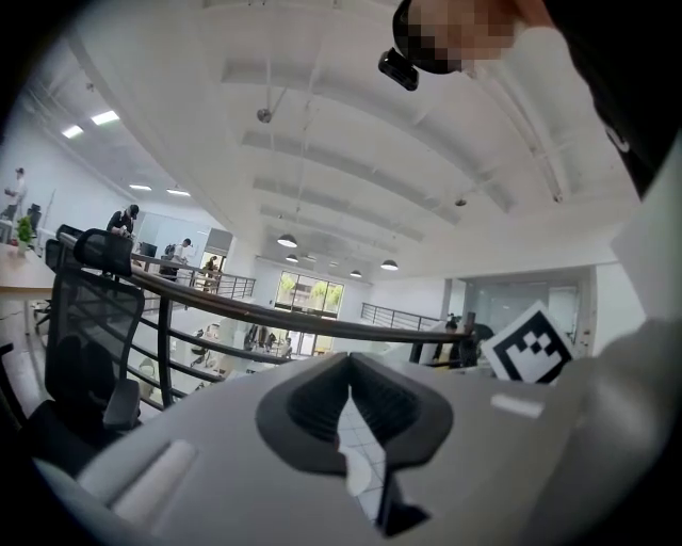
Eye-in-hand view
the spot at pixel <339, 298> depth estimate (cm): 668
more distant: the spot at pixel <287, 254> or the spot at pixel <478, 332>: spot at pixel <287, 254>
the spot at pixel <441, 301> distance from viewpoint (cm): 419
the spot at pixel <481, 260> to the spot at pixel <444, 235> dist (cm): 146
